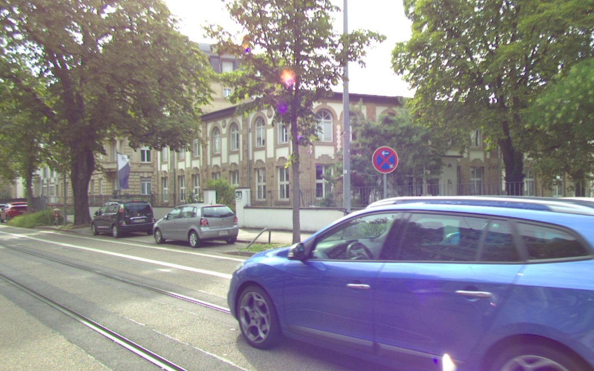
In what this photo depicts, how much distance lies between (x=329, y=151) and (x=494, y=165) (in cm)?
1286

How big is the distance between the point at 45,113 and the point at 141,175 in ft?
79.9

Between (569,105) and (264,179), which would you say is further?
(264,179)

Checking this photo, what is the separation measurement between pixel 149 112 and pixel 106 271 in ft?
56.9

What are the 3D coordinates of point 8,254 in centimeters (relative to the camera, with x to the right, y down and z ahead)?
(-866, 202, 1352)

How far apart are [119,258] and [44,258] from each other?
90.6 inches

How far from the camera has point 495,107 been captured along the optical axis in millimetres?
21632

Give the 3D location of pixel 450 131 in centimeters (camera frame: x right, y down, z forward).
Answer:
(765, -259, 2050)

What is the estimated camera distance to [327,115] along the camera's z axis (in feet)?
90.1

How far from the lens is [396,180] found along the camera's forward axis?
2079 cm

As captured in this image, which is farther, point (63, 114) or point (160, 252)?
point (63, 114)

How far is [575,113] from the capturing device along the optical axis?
49.3 ft

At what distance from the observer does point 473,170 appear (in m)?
30.6

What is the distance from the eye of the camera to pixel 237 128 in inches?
1254

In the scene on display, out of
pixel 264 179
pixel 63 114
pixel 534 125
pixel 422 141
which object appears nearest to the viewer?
pixel 534 125

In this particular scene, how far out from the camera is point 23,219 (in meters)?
32.9

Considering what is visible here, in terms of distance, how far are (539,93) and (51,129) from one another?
2533 centimetres

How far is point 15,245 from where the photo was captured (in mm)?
16413

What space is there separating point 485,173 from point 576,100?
620 inches

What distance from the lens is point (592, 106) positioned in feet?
54.5

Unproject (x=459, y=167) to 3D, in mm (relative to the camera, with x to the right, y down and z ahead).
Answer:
(11756, -1250, 29792)

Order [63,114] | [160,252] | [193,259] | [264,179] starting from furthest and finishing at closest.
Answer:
[264,179]
[63,114]
[160,252]
[193,259]

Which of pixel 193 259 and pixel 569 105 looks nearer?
pixel 193 259
